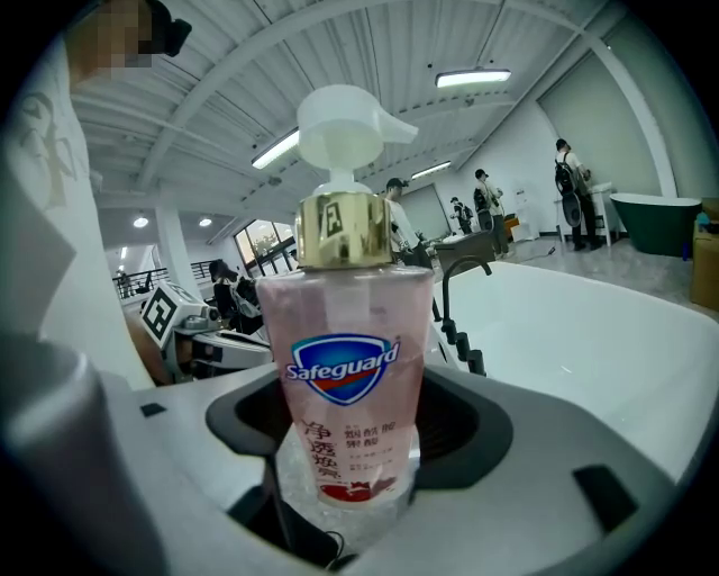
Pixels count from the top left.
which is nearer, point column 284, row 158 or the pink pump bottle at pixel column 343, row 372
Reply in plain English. Going with the pink pump bottle at pixel column 343, row 372.
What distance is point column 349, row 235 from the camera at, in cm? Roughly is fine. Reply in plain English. 6 centimetres.
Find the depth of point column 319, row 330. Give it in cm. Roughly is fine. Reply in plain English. Estimated at 5 centimetres.
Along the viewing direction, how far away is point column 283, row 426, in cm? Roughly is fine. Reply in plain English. About 6 centimetres.
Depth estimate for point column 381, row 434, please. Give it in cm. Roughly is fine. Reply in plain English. Approximately 6 centimetres.
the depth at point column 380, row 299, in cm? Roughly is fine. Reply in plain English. Somewhere near 5 centimetres.
